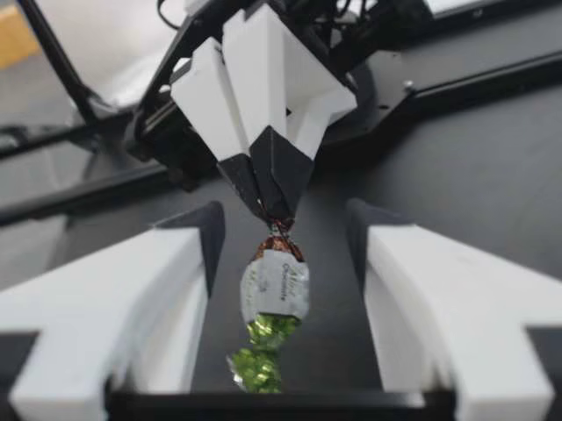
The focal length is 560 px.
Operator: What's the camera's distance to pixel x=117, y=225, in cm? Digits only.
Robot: 61.9
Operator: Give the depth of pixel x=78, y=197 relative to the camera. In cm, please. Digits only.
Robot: 67.8
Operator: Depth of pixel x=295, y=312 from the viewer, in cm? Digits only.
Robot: 15.0
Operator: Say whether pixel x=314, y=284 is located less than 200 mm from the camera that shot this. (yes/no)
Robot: No
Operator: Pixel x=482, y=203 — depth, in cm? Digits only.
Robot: 47.6
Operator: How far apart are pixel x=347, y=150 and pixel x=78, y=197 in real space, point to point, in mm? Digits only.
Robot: 329
